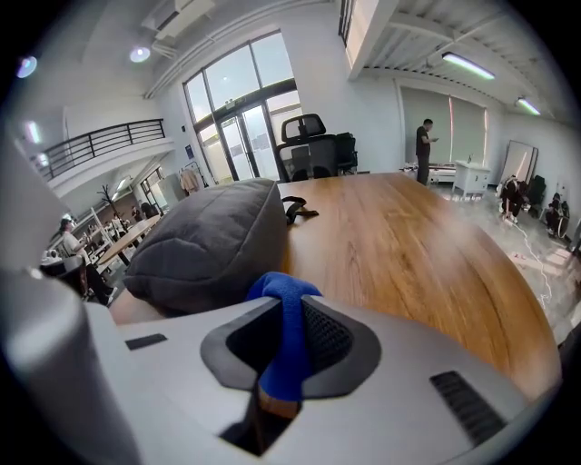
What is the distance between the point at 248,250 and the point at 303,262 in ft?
0.448

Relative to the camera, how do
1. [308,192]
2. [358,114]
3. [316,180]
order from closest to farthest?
[308,192] → [316,180] → [358,114]

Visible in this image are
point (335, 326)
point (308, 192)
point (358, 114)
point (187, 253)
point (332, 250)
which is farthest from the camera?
point (358, 114)

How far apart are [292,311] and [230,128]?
16.121 ft

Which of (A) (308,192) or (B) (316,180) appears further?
(B) (316,180)

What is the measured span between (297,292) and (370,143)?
3.789 m

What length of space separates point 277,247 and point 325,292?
0.327 ft

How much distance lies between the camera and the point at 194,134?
3533 mm

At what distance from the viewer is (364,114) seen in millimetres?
2355

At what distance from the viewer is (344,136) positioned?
2.557 meters

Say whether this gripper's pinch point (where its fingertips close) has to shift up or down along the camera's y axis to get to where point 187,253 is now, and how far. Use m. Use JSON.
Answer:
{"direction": "up", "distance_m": 0.028}

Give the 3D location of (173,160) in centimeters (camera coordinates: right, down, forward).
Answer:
(-442.4, -256.1, 392.2)

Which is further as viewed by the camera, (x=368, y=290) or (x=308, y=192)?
(x=308, y=192)

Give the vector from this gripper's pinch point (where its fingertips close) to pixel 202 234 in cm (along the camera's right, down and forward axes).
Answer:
(-8.2, -4.6, 1.8)

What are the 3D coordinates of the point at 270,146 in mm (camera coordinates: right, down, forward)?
(-573, -2316, 3546)

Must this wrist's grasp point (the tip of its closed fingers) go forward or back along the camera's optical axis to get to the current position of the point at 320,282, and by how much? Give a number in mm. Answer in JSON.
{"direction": "forward", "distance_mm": 96}

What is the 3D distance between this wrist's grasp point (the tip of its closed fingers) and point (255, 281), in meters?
0.046

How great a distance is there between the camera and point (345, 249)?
9.84 inches

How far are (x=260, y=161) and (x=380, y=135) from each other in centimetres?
331.3

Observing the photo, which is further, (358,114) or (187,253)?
(358,114)

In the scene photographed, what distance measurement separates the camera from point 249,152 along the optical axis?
374.3 cm

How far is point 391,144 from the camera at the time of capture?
2.520 metres

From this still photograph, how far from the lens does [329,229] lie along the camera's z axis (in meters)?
0.316

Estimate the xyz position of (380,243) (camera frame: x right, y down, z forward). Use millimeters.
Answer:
(174, 31, 237)

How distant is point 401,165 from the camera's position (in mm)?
2684

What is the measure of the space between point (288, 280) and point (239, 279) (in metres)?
0.048

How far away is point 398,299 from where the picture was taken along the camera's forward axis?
145mm
